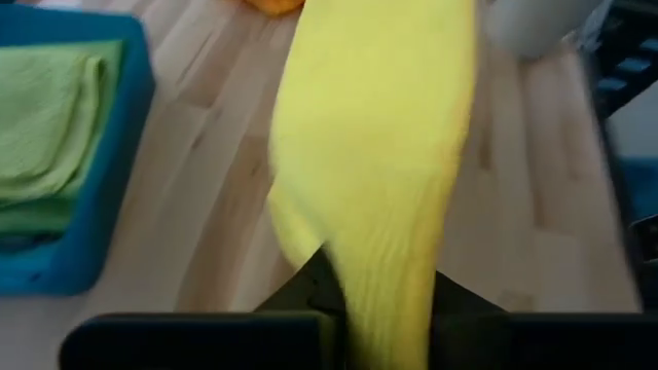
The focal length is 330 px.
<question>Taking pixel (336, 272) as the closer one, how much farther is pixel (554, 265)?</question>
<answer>24.7 cm</answer>
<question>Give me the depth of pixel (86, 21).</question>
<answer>32.8 cm</answer>
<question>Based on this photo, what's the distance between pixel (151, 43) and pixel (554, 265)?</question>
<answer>50.1 cm</answer>
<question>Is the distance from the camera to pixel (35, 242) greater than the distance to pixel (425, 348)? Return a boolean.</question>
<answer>True</answer>
